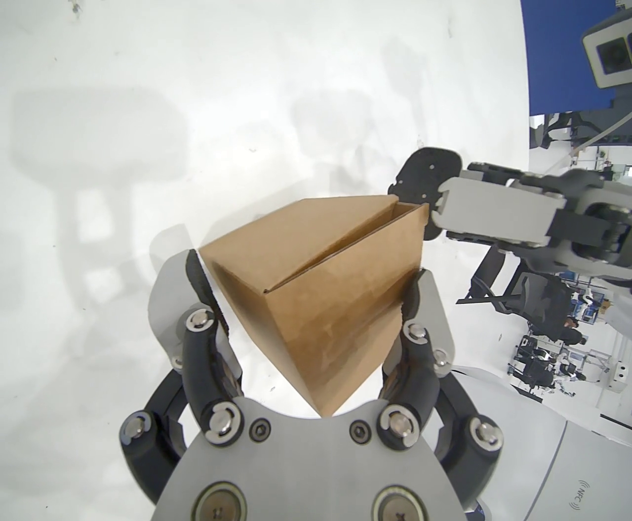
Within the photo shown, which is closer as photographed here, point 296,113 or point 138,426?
point 138,426

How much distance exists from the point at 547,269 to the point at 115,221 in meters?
0.210

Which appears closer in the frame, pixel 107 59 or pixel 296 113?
pixel 107 59

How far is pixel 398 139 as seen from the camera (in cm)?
22.1

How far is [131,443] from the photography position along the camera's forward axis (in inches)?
2.37

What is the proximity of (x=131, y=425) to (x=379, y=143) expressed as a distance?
0.239m

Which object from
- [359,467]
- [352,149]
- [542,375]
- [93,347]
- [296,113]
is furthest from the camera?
[542,375]

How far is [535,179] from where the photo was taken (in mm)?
98

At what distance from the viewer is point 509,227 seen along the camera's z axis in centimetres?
9.6

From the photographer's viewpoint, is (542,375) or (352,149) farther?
(542,375)

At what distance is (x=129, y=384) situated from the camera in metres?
0.128

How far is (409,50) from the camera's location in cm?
20.3

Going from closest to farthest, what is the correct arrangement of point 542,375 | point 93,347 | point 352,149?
point 93,347 → point 352,149 → point 542,375

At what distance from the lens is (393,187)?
15.5 cm

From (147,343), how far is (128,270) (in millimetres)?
43

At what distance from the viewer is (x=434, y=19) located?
214mm

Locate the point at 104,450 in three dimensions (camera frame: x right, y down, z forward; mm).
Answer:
(-119, 107, 126)

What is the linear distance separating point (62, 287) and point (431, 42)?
1.154ft

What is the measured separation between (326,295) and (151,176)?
0.105 meters

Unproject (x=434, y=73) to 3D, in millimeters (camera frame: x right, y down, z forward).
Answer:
(131, -200, 231)

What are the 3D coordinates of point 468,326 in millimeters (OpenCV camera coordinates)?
(1899, 698, 2733)

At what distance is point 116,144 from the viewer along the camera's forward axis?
10.3 cm

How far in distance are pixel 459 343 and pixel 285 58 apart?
127.33 inches
